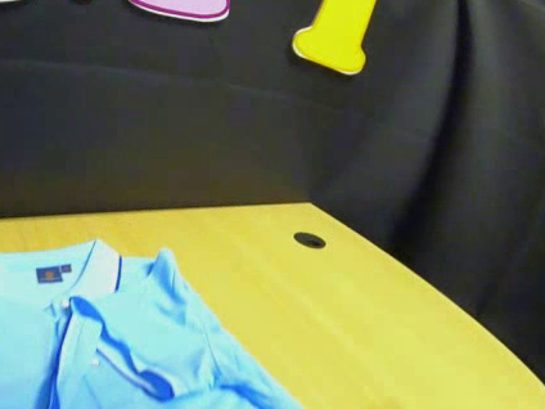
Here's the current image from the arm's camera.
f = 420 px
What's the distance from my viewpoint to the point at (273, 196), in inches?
The distance from the camera to the point at (273, 196) is 28.5in.
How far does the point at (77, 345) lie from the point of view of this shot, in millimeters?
The point at (77, 345) sits 278mm from the camera.
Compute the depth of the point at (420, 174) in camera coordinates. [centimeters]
The point at (420, 174) lies at roughly 95.7cm from the camera.
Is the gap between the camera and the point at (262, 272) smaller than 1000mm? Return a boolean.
true
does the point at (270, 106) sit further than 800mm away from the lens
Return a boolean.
false
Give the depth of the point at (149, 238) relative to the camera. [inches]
The depth of the point at (149, 238) is 20.1in.
